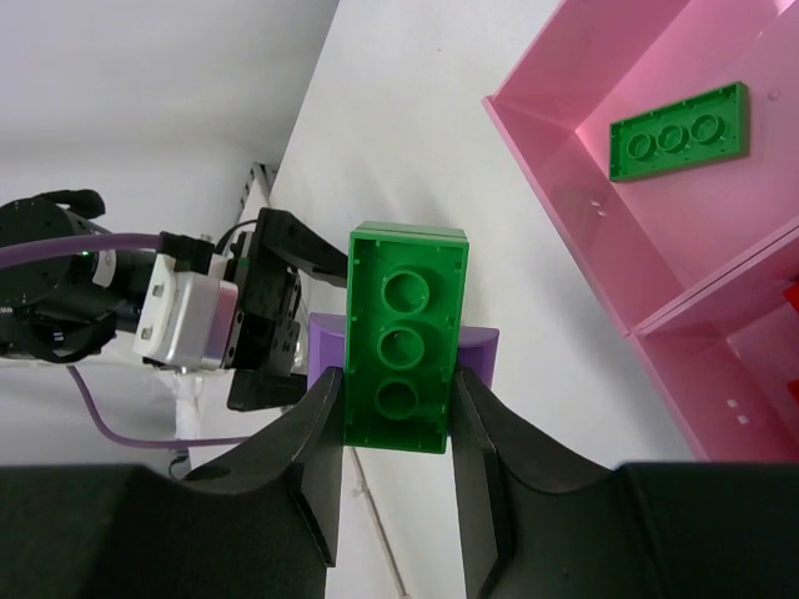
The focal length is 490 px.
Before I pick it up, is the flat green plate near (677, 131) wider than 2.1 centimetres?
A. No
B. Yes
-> B
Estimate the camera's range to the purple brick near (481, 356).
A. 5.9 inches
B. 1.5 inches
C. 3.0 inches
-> A
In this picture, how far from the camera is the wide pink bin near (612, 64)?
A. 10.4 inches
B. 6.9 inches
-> A
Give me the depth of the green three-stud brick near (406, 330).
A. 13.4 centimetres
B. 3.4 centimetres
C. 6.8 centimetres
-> A
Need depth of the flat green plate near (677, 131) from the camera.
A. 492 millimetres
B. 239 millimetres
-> B
